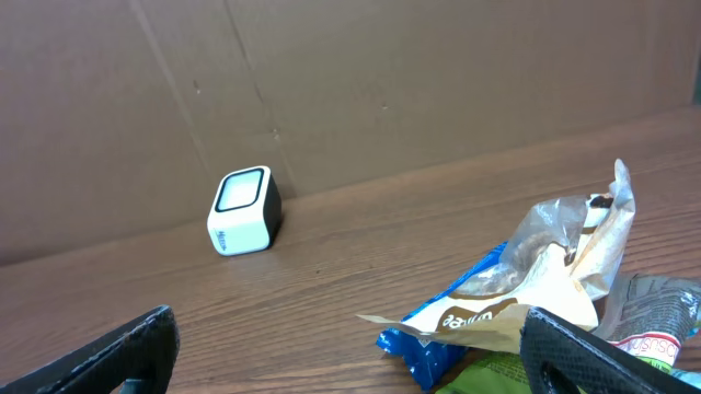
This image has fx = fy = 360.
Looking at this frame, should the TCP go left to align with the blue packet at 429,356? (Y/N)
N
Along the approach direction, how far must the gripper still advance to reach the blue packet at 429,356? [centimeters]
10.9cm in the pointing direction.
